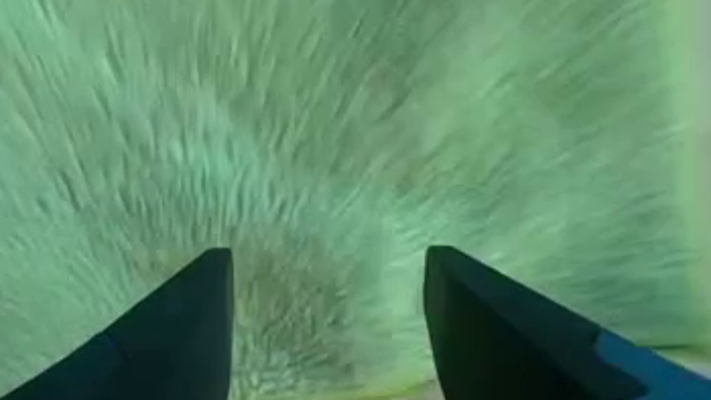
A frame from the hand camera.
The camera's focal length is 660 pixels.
I'd like the distance from the camera to the point at column 405, row 98. Give it in cm. No need to be exact.
Answer: ~12 centimeters
Is the point at column 449, row 281 less than 16 centimeters out from the lens? Return a boolean.
Answer: true
If I'm looking through this camera, how far away is the point at column 283, row 171? Give it in cm. No need to be exact.
Answer: ~13 centimeters
Looking at this photo, what's the depth of the point at column 445, row 15? Give it in cm. No need to be exact.
Answer: ~12 centimeters
Under 6 centimeters from the camera, the point at column 338, row 3? Return a boolean.
Answer: false
What distance is there between the point at column 445, row 15 and the point at column 210, row 204? Give it in cm. No need to be exact.
Answer: ~6 centimeters
